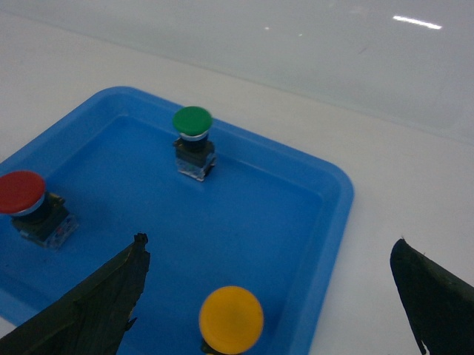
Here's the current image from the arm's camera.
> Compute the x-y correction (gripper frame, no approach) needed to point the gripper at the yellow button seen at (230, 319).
2 centimeters to the left / 9 centimeters down
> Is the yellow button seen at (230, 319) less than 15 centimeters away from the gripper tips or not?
Yes
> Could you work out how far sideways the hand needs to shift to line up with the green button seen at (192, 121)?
6 centimeters to the left
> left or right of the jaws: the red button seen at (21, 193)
Left
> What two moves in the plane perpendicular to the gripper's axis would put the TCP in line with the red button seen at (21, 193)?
18 centimeters to the left / 5 centimeters down
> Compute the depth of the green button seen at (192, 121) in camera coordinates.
28 centimeters
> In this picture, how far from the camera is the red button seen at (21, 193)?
22 centimeters
